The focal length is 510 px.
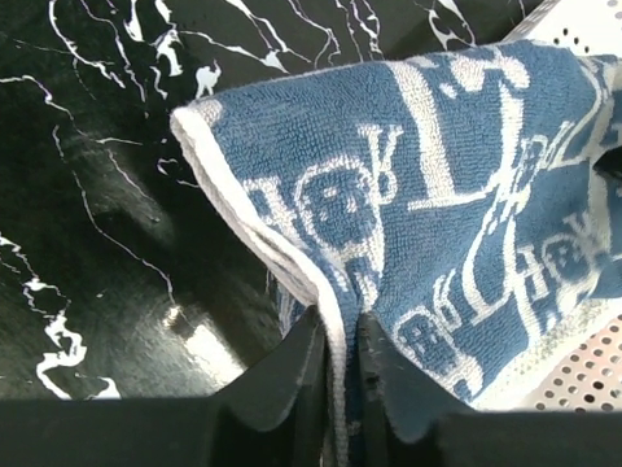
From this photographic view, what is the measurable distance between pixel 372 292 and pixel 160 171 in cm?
12.7

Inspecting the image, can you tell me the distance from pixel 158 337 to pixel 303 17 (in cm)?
16.9

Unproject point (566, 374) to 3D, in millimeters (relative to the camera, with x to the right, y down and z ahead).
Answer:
(175, 96, 327)

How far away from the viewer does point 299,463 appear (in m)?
0.075

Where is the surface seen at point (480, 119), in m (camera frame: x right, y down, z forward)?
(0.058, -0.039, 0.172)

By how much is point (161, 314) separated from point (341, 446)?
0.455ft

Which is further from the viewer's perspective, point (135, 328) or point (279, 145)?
point (135, 328)

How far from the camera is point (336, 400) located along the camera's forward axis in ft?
0.396

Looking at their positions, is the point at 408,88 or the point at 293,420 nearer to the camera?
the point at 293,420

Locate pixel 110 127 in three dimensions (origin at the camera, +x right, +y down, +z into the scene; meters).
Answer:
(-0.084, -0.044, 0.221)

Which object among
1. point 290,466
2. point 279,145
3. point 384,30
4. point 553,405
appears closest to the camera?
point 290,466

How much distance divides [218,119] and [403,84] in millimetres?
62

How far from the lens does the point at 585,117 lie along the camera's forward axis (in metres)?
0.221

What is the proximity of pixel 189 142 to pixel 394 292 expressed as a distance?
0.248ft

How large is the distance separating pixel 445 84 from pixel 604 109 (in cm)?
11.7

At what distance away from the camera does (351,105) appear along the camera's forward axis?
15.1cm

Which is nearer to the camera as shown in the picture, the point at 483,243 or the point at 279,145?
the point at 279,145

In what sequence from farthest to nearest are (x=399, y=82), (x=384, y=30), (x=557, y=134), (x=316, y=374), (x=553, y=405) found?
(x=553, y=405)
(x=384, y=30)
(x=557, y=134)
(x=399, y=82)
(x=316, y=374)

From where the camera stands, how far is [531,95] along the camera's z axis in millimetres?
188

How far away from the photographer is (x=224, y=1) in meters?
0.238

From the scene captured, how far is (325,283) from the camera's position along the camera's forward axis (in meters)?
0.131

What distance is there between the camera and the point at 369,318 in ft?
0.422

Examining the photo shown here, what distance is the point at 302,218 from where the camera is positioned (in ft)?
0.459
